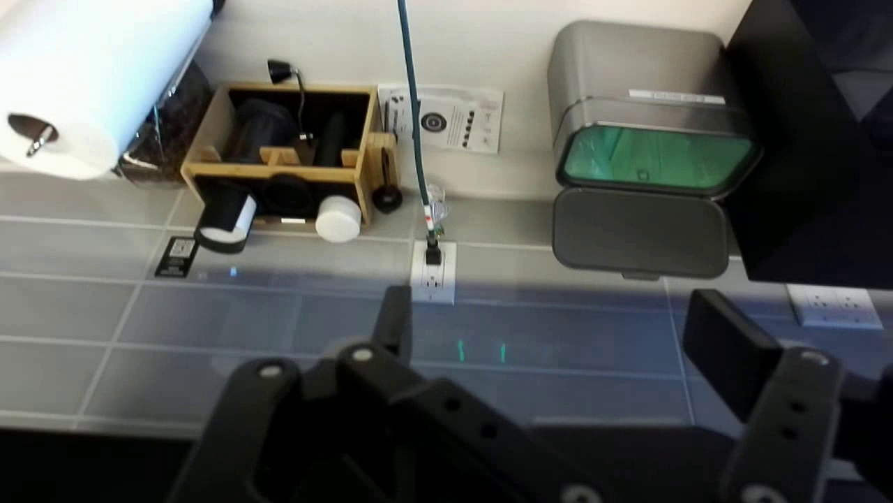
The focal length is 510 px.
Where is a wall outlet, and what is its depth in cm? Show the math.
Location: (434, 279)
Edges: (411, 271), (455, 273)
Apparent size = √((455 - 411)² + (273 - 271)²) = 44 px
Actual size ≈ 6.8 cm
Depth = focal length · actual size / apparent size = 510 · 6.8 / 44 = 78.8 cm
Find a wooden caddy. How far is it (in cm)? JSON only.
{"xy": [279, 167], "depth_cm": 71.5}
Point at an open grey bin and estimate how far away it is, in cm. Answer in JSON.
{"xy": [642, 77], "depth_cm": 64.8}
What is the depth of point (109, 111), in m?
0.50
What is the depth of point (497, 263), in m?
0.80
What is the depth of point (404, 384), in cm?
10.2
